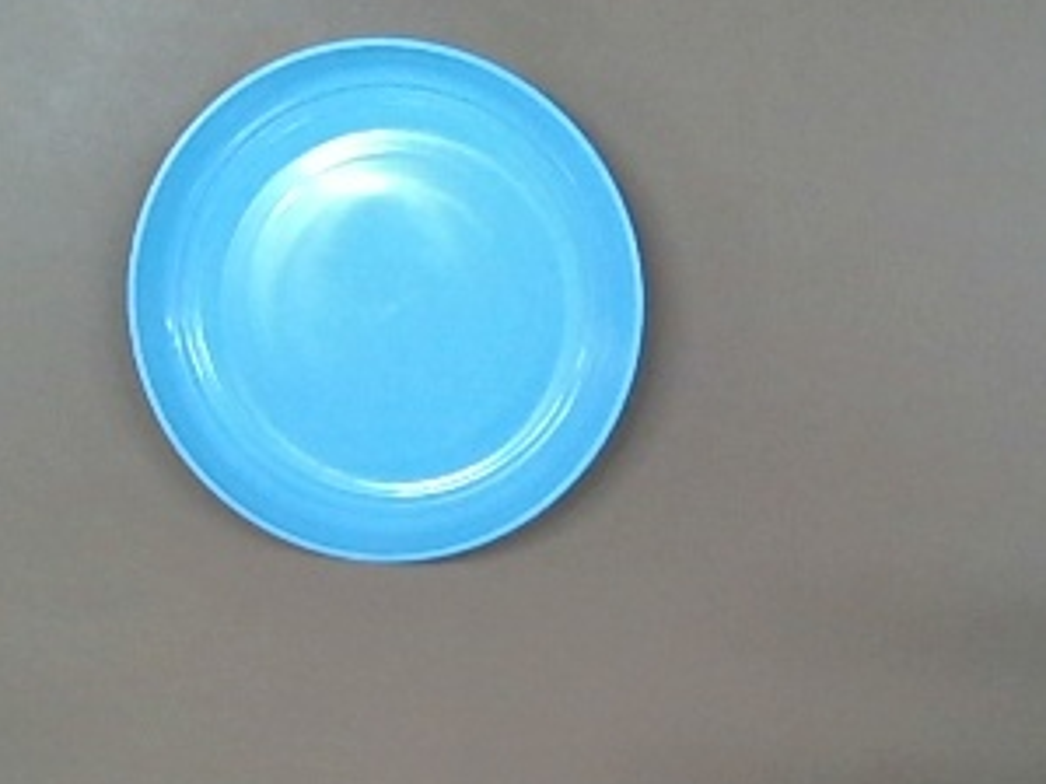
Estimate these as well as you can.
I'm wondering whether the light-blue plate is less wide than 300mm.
yep
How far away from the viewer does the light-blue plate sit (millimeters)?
536mm
